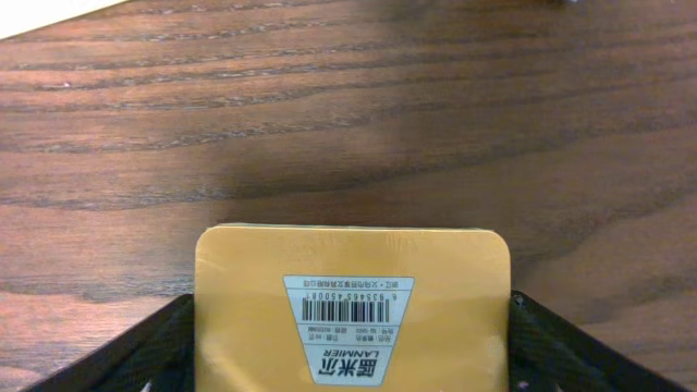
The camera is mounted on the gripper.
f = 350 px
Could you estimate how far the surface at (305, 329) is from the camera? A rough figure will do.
Looks like 8 cm.
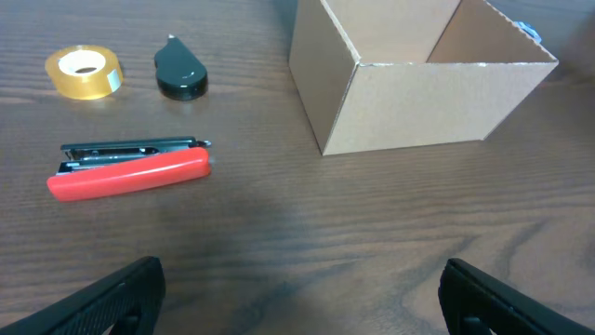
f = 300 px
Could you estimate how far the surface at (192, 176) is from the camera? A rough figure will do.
Looks like 23 cm.
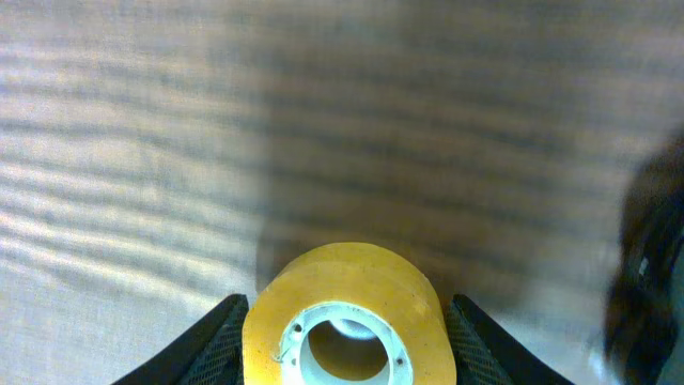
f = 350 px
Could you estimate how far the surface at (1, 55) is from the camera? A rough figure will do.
Looks like 11 cm.
